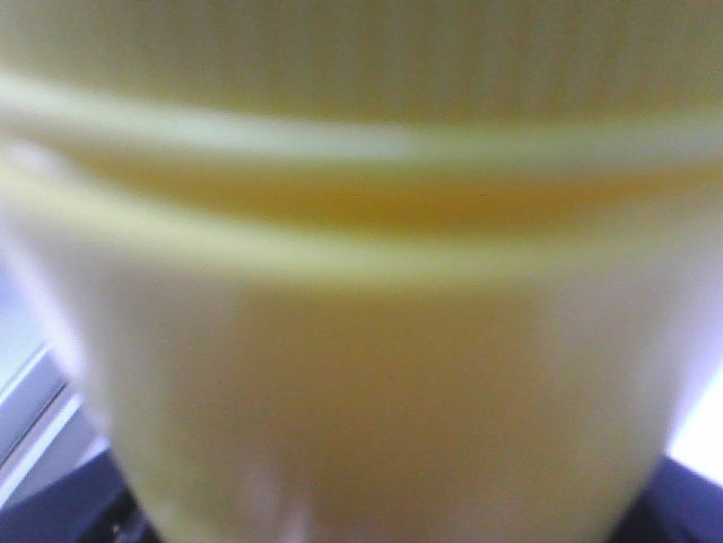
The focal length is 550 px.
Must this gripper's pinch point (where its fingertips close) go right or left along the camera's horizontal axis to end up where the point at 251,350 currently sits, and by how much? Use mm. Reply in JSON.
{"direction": "left", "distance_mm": 27}

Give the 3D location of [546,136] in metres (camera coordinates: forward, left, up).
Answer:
(0.241, -0.081, 0.052)

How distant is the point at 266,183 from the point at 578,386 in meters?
0.127

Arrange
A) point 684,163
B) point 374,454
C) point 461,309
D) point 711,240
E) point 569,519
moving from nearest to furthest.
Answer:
point 569,519 → point 374,454 → point 461,309 → point 711,240 → point 684,163

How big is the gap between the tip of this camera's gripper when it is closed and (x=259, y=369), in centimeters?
2.6

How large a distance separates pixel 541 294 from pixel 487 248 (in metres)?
0.027

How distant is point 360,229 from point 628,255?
0.286 ft

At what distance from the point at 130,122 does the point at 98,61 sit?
0.135 feet

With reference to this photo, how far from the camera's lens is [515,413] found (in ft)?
0.352

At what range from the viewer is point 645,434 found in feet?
0.530

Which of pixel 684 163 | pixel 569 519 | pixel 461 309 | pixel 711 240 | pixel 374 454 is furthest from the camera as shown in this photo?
pixel 684 163

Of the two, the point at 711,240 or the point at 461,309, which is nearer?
the point at 461,309

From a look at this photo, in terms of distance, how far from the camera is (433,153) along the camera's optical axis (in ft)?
0.734

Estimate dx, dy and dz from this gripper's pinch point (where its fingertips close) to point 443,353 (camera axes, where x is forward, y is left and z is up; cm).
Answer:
(0.7, -1.6, 1.1)

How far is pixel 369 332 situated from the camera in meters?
0.130

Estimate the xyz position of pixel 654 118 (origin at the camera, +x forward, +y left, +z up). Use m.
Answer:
(0.254, -0.134, 0.063)

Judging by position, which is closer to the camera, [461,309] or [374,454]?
[374,454]

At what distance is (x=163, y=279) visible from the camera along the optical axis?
6.27 inches

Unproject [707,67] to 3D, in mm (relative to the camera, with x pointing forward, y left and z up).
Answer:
(256, -160, 87)

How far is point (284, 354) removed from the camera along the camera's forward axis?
0.406 feet

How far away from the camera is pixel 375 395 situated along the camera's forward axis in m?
0.109

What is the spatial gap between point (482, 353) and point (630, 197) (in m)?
0.117

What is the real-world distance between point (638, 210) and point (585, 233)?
0.031m

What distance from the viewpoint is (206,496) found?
0.236 feet

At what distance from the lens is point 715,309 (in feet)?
0.653

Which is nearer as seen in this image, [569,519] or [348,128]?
[569,519]

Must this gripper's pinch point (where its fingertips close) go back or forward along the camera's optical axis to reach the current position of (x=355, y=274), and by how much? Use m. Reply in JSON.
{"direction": "forward", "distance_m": 0.037}
